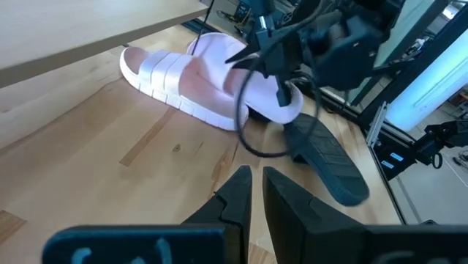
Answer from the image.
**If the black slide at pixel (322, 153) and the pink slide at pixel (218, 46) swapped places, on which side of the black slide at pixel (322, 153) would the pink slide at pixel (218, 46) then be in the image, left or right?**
right

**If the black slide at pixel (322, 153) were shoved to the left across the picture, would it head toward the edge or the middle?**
the middle

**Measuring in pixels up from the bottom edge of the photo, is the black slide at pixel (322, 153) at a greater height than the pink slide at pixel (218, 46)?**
no

